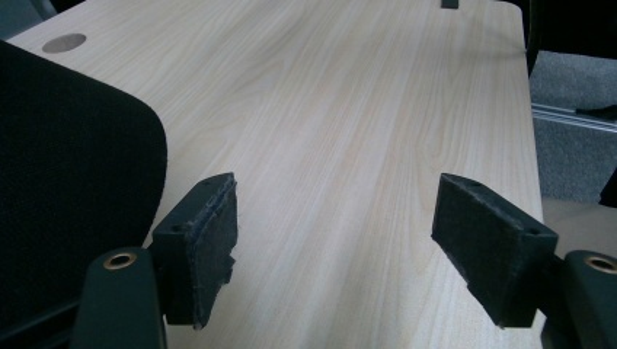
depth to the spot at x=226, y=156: 25 cm
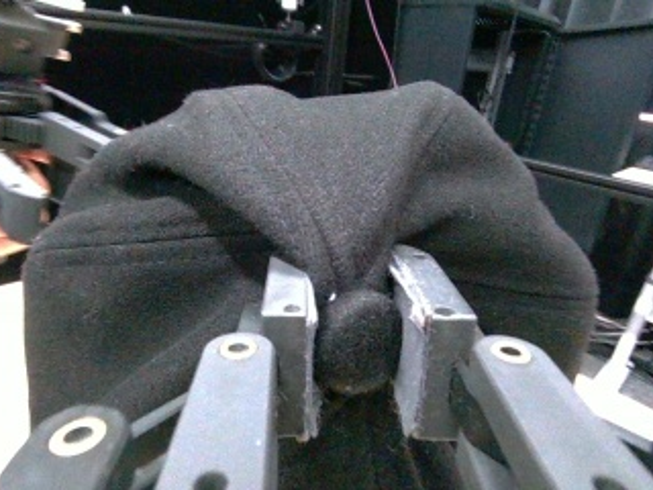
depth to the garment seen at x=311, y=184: 10 cm
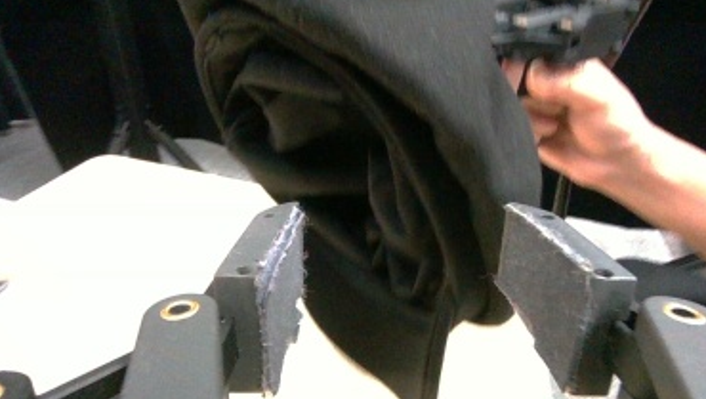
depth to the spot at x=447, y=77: 14 cm
